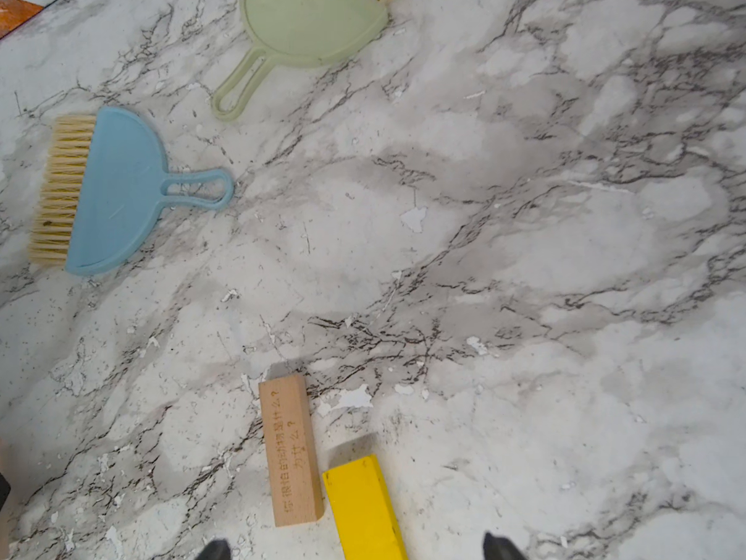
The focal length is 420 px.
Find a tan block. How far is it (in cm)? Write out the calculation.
Pixel: (289, 450)
Edge pixels: (265, 453), (315, 446)
Span in the image = √((315 - 265)² + (453 - 446)²) = 50 px
Actual span ≈ 2.9 cm
Distance = focal length · actual span / span in the image = 420 · 2.9 / 50 = 24.4 cm
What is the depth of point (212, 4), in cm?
31.8
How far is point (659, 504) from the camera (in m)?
0.202
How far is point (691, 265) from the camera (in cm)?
21.6
